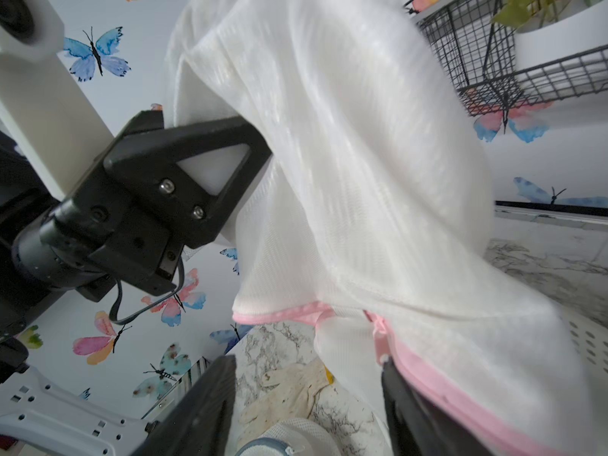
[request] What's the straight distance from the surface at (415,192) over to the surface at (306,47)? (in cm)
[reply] about 4.8 centimetres
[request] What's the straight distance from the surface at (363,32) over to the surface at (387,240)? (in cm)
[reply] about 5.1 centimetres
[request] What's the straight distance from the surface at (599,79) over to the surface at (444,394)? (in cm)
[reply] about 33.7 centimetres
